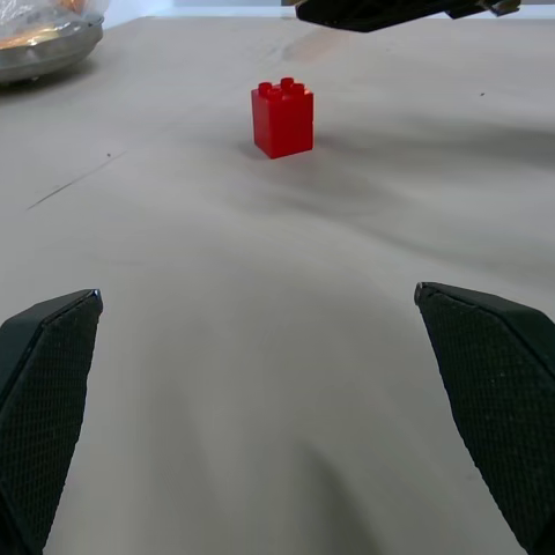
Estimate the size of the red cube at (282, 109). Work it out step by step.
Real size ≈ 4.7 cm
Edges: (281, 78), (286, 157)
Size in the image = √((286 - 281)² + (157 - 78)²) = 79 px
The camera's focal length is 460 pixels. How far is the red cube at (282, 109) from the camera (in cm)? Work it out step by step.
Distance = focal length × real size / size in the image = 460 × 4.7 / 79 = 27.4 cm
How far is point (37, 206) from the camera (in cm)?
27.3
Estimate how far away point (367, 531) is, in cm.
11.3
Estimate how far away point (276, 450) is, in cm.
13.5
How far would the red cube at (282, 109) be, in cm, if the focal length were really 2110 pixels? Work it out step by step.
Distance = focal length × real size / size in the image = 2110 × 4.7 / 79 = 125.5 cm
